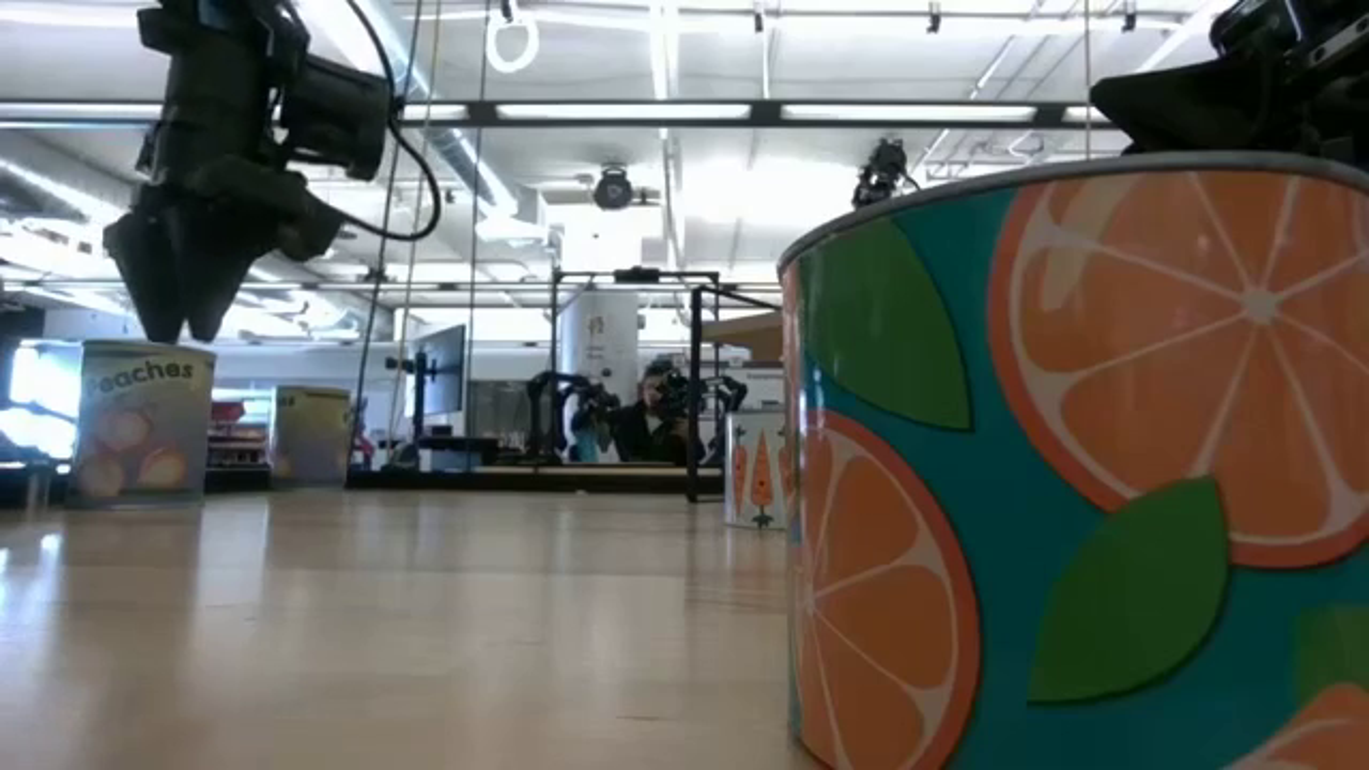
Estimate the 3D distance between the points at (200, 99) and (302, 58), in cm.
7.5
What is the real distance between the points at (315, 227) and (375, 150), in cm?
7.2
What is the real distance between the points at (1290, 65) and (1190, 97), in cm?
4.2
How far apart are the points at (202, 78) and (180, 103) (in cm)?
2.2
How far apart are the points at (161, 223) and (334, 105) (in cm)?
13.8
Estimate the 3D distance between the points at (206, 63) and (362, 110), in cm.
9.3
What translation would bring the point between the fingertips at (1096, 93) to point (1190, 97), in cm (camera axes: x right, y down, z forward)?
4.2, 0.8, -1.4
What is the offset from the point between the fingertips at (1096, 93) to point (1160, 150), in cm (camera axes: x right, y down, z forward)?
4.1, 2.9, 0.7
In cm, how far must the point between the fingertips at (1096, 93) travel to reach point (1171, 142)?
5.2
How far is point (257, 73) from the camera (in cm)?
47.2
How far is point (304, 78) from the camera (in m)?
0.483
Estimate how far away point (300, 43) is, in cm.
47.7
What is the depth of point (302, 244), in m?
0.510
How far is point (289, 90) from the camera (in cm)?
48.5
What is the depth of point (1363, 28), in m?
0.317
